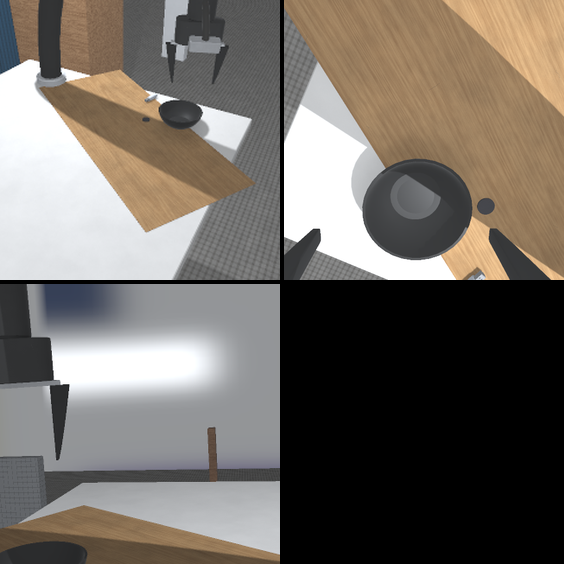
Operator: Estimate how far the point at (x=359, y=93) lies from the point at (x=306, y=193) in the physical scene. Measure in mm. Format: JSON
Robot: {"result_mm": 136}
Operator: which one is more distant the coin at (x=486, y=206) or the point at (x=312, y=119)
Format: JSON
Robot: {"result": "coin at (x=486, y=206)"}
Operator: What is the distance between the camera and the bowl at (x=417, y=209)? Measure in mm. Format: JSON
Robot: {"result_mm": 269}
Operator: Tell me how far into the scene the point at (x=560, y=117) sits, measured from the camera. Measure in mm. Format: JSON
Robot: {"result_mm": 267}
